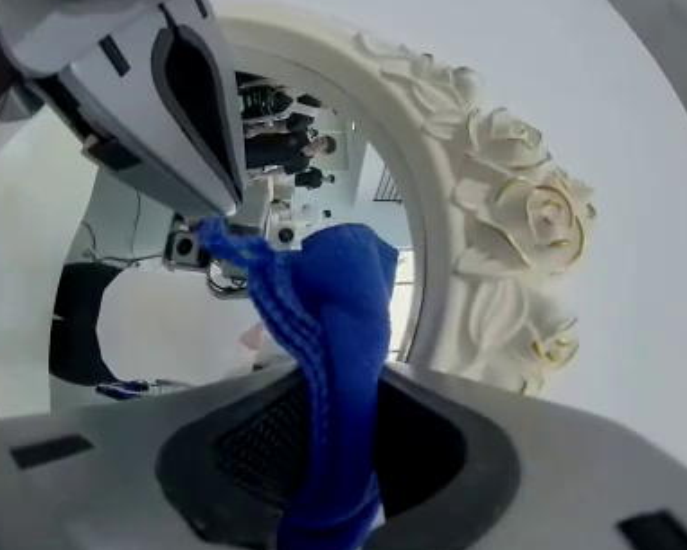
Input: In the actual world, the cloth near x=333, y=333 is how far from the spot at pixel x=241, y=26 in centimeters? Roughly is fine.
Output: approx 28 centimeters
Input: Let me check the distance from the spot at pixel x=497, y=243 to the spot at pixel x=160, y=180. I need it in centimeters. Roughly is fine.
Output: Roughly 14 centimeters.
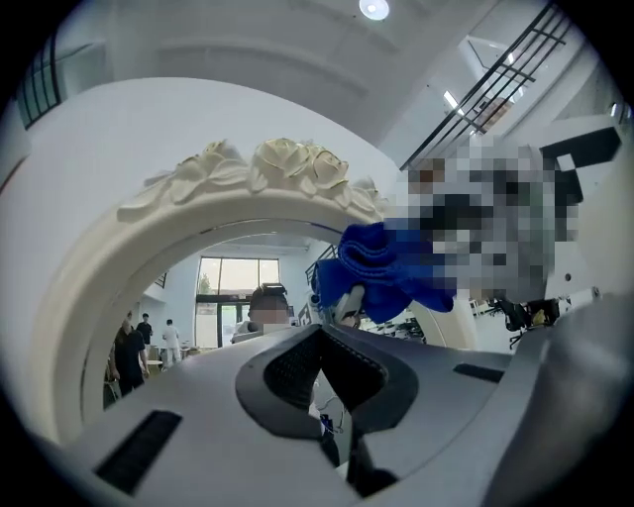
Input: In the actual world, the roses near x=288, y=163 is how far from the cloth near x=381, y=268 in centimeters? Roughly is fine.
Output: approx 12 centimeters
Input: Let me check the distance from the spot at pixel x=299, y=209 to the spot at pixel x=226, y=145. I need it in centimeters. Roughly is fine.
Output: Roughly 9 centimeters.
